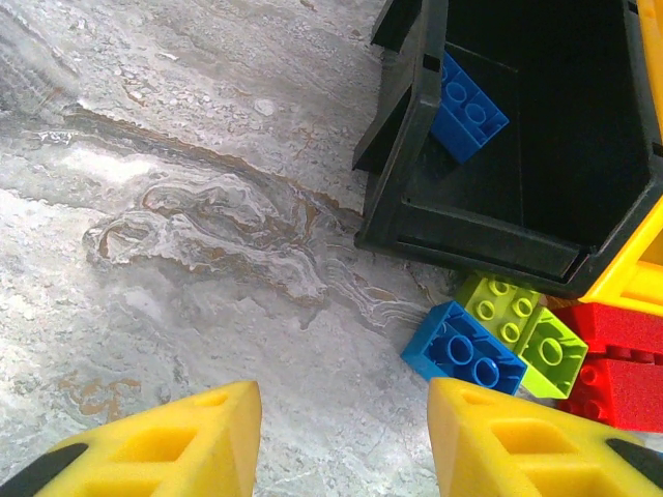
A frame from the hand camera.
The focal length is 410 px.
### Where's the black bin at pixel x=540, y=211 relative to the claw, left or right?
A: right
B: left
A

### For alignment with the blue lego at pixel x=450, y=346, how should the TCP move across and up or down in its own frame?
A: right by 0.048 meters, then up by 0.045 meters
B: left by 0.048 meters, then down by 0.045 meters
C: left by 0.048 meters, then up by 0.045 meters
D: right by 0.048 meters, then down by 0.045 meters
D

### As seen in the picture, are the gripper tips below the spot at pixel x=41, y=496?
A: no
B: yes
A

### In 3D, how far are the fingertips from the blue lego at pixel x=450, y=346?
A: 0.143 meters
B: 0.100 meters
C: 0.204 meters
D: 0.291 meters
B

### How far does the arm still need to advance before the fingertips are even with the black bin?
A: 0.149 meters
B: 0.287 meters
A

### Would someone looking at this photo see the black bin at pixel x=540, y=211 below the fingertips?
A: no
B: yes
A

